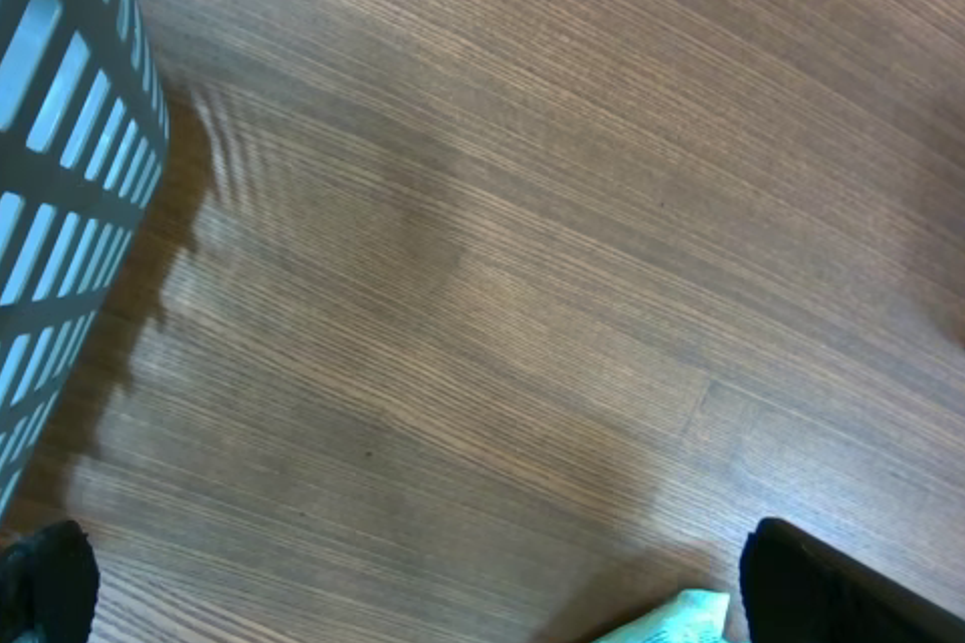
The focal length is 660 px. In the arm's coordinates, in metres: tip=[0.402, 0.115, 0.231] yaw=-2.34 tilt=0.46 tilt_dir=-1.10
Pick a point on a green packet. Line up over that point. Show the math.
Green packet: at (672, 635)
Going straight down, the gripper lands at: (343, 379)
Offset right in the picture ≈ 0.182 m
Offset up in the picture ≈ -0.142 m
Picture right, in the arm's axes = (cos(yaw), sin(yaw)) = (cos(-2.34), sin(-2.34)) = (-0.696, -0.718)
Picture up, in the arm's axes = (-sin(yaw), cos(yaw)) = (0.718, -0.696)
Move = offset right × picture right + offset up × picture up = 0.182 × (-0.696, -0.718) + (-0.142) × (0.718, -0.696) = (-0.229, -0.032) m
Target = tip + move = (0.402, 0.115) + (-0.229, -0.032) = (0.173, 0.083) m
Distance to move = √((-0.229)² + (-0.032)²) = 0.231 m
Lined up already (within 0.02 m)? 0.231 ≥ 0.02, so no
